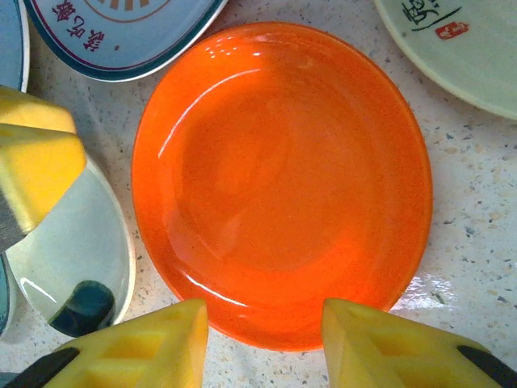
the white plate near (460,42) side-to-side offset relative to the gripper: Right: 6.9 centimetres
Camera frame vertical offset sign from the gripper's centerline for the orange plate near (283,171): Up
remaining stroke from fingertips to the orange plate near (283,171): 7.4 centimetres
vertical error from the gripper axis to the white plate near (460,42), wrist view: Up: 7.2 centimetres
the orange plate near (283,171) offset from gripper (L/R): Right: 1.0 centimetres
